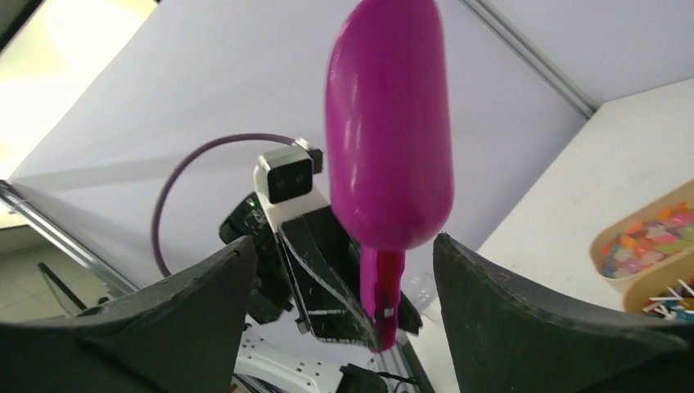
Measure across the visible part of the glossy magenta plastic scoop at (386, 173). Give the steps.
Actual span ≈ 5.0 cm
Opposite edges: (330, 177), (451, 169)
Span in pixels = √((451 - 330)² + (177 - 169)²) = 121 px
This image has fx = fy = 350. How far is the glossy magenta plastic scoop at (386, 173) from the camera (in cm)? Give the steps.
Distance = focal length × actual span / span in pixels = 350 × 5.0 / 121 = 14.5 cm
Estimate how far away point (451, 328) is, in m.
0.12
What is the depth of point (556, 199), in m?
0.70
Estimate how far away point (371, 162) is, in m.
0.14
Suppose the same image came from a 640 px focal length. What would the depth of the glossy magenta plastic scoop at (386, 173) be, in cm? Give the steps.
Distance = focal length × actual span / span in pixels = 640 × 5.0 / 121 = 26.4 cm
